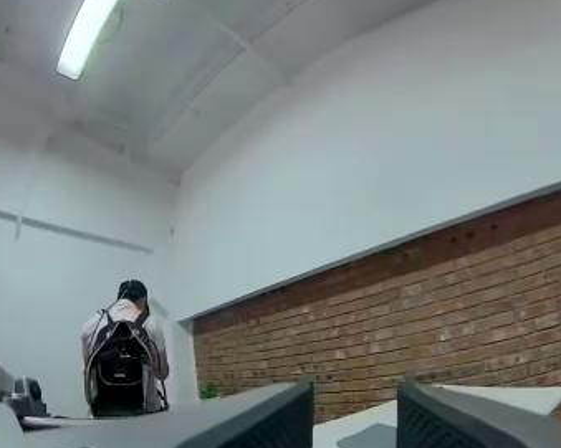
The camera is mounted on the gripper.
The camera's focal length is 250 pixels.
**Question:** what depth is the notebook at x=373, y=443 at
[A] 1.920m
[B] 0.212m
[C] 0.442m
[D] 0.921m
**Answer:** C

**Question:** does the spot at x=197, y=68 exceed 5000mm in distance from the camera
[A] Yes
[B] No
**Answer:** B

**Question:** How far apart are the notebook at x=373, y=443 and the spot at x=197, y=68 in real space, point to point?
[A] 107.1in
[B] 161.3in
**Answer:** A

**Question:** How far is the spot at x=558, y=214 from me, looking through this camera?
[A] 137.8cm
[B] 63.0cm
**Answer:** B

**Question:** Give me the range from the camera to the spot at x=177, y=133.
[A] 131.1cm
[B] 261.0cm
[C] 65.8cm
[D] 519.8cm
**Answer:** B

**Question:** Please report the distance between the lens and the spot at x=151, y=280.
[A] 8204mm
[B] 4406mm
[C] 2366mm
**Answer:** C

